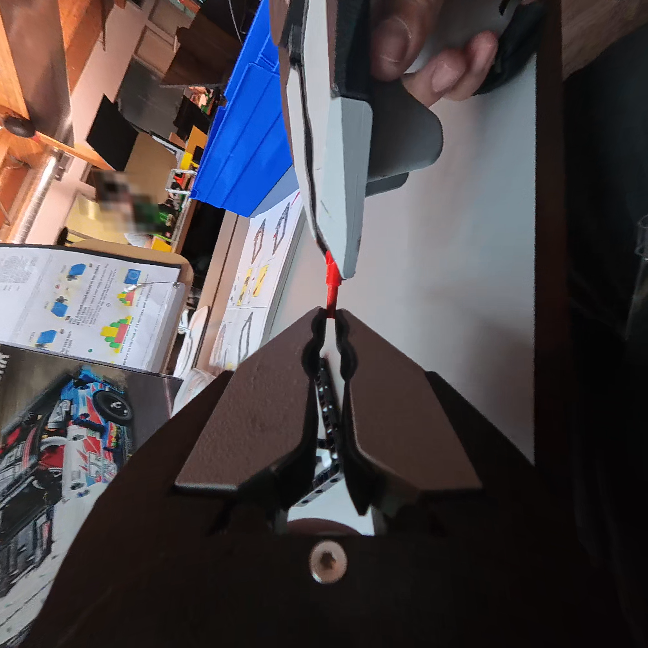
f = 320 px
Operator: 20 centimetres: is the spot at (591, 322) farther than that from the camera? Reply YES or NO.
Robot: NO
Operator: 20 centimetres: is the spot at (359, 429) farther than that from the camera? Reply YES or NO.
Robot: NO
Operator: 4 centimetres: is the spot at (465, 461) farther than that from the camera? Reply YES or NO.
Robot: YES
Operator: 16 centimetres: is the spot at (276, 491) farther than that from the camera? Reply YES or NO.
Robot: NO
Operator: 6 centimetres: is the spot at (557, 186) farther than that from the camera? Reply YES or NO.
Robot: YES
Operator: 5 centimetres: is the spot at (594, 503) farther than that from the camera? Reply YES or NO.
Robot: YES
